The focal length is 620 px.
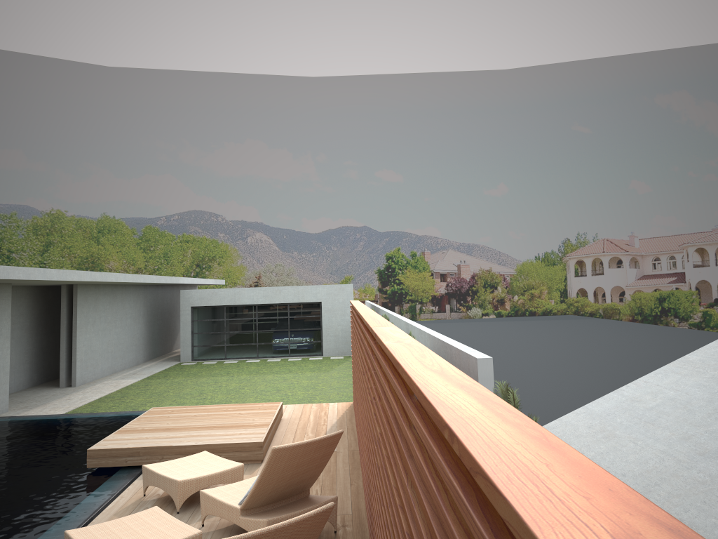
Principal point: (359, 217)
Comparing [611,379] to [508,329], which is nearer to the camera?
[611,379]

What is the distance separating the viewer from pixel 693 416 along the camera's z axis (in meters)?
8.79

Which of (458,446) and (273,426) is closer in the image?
(458,446)

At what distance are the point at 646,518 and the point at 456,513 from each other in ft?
1.84

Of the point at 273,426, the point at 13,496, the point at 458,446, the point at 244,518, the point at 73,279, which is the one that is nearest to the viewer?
the point at 458,446

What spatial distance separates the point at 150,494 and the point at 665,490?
5.81 m

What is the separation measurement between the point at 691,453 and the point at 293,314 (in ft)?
59.2

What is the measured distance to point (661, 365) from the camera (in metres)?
22.0

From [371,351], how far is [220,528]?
2.52 meters

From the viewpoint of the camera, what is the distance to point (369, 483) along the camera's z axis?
4.55 m

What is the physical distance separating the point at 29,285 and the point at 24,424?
9.08 meters

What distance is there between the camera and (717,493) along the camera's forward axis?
266 inches

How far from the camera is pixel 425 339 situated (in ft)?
38.1

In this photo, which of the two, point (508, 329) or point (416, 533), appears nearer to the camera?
point (416, 533)

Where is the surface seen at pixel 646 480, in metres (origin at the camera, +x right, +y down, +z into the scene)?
(3.57, 3.26, 7.68)

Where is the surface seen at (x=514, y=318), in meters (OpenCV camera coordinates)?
(13.03, 8.51, 52.00)

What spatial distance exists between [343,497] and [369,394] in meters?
2.09

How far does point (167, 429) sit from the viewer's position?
7.98 metres

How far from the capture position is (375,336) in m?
3.18

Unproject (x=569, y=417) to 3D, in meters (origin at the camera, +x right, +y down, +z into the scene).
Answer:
(3.70, 3.51, 10.90)

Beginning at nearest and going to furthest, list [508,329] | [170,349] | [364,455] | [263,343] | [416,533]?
[416,533] < [364,455] < [263,343] < [170,349] < [508,329]

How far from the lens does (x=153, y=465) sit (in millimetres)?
6152

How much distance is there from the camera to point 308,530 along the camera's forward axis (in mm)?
3289
